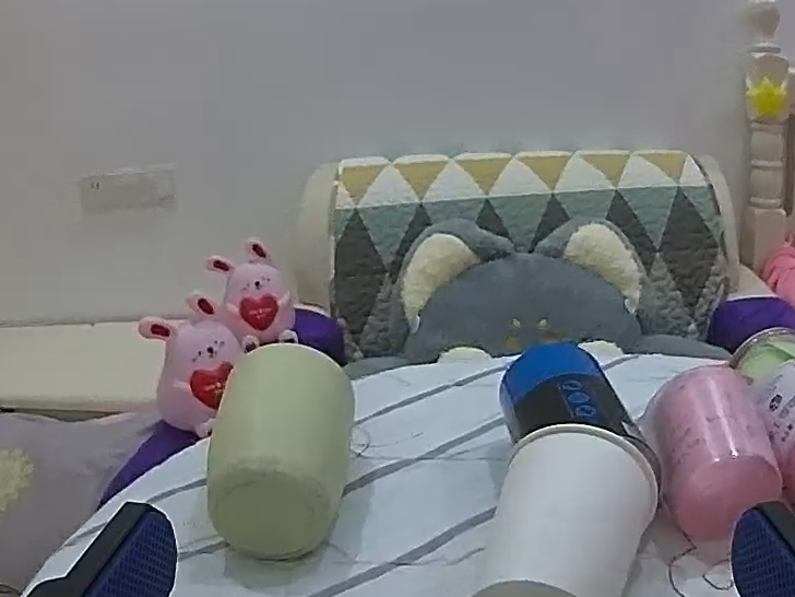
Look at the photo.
Is it wrong to say that the green cup at (x=279, y=444) sits left of the pink cup at (x=703, y=424) from the camera's point of view?

no

Where would the pink cup at (x=703, y=424) land, top or bottom, once the image is given a quarter-turn counterclockwise?

top

In a left-right mirrored copy of the photo, which side of the green cup at (x=279, y=444) is the white cup at (x=576, y=508) on, left or right?

left

